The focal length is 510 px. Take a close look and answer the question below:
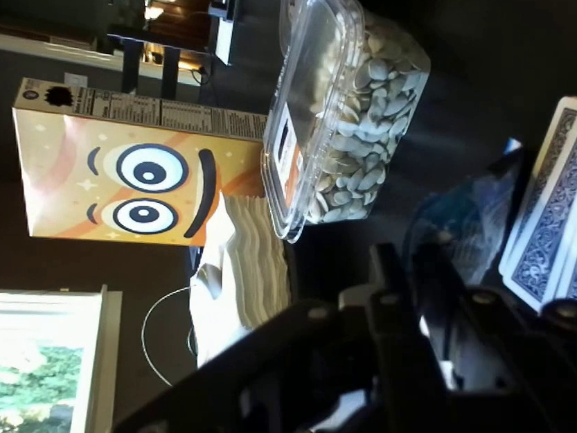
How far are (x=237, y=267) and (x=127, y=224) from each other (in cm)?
19.7

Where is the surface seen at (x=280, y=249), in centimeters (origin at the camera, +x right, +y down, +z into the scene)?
(-0.8, 3.3, 51.2)

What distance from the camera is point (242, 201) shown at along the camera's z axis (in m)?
0.541

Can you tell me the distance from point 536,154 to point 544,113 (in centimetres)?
1.9

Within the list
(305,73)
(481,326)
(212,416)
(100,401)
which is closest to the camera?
(212,416)

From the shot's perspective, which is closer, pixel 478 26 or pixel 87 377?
pixel 478 26

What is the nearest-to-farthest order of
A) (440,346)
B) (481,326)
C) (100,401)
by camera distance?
(481,326) < (440,346) < (100,401)

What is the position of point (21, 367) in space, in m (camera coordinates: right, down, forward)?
(-1.028, 0.585, 2.021)

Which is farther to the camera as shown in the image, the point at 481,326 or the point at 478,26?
the point at 478,26

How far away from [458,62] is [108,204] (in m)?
0.416

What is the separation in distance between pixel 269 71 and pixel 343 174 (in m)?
0.430

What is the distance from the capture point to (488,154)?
270mm

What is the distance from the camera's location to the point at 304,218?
1.283 feet

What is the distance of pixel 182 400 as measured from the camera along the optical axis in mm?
94

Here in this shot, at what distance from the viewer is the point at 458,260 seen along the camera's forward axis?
6.85 inches

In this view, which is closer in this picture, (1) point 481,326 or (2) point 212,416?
(2) point 212,416

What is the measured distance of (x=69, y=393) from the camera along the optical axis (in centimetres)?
195.1

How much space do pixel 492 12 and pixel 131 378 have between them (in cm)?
176.0

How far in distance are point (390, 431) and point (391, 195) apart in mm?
307

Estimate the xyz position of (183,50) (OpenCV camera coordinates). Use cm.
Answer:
(-35.6, -56.4, 175.8)

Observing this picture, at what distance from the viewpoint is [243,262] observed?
48.5 centimetres

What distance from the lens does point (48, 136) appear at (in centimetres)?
49.7

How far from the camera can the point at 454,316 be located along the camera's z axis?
5.06 inches
